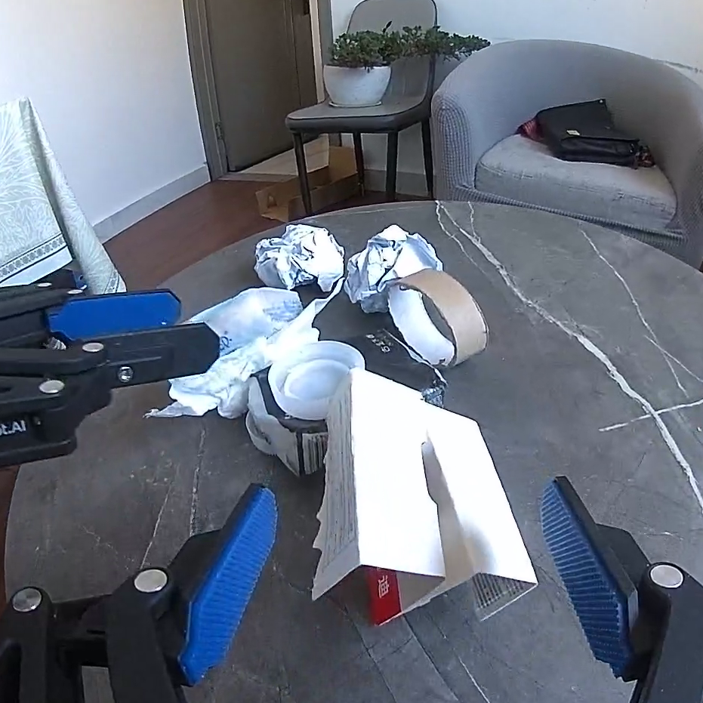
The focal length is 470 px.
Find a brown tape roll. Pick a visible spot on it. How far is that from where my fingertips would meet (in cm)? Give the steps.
Where the fingertips would meet: pixel (411, 491), depth ≈ 12.9 cm
Brown tape roll: pixel (444, 291), depth ≈ 21.9 cm
Forward = object depth - fingertip depth = 21.9 - 12.9 = 9.0 cm
Right of the fingertips ≈ 1.6 cm
Down from the fingertips ≈ -7.1 cm
Straight-line distance = √(forward² + right² + down²) = √(9.0² + 1.6² + (-7.1)²) = 11.6 cm
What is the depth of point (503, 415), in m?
0.213
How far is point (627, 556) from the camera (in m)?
0.080
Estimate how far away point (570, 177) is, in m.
0.945
